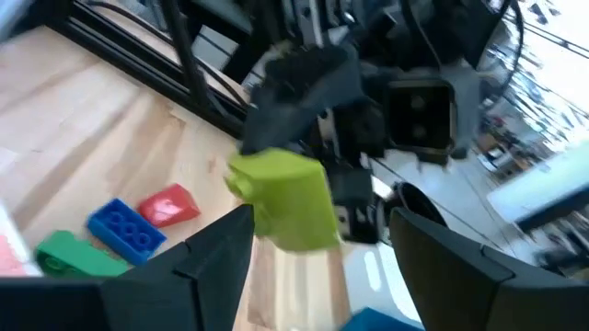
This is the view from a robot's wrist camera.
| more remote of point (271, 141) and point (566, 17) | Point (566, 17). |
| more remote of point (259, 208) and point (486, 164) | Point (486, 164). |
| more remote of point (501, 189) and point (289, 225) | Point (501, 189). |
